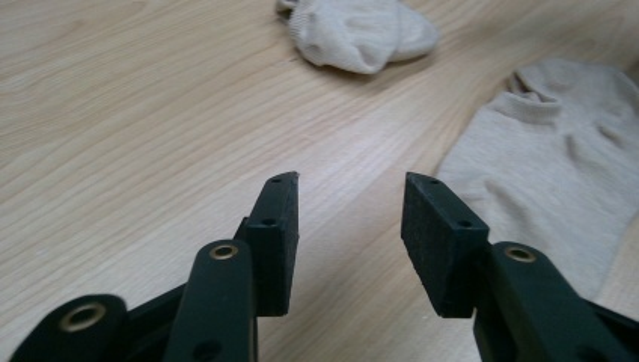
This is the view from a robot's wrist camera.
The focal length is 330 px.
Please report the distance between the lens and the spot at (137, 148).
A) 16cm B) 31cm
A)
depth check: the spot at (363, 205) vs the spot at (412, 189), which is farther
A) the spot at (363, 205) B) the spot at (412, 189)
A)
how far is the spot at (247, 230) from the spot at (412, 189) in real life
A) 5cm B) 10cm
A)
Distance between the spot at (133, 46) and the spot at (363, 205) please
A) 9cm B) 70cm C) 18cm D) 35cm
C)
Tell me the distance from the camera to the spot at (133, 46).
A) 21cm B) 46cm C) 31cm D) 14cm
A)
